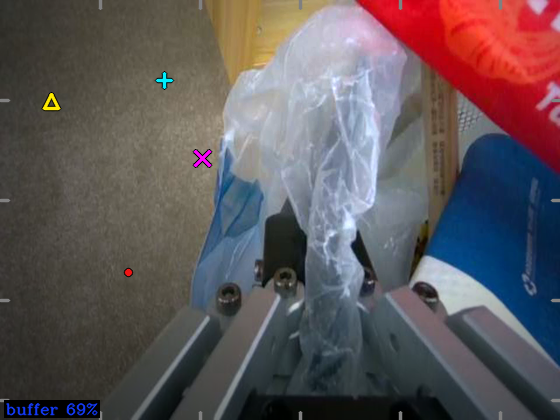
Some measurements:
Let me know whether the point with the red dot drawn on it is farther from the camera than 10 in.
Yes
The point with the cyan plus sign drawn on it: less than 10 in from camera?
No
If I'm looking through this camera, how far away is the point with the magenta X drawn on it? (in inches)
Approx. 17.0 in
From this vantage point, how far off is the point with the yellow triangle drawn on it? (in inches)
Approx. 16.2 in
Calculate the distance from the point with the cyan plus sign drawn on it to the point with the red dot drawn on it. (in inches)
Approx. 10.2 in
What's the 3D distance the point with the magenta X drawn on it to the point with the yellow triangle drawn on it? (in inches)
Approx. 9.0 in
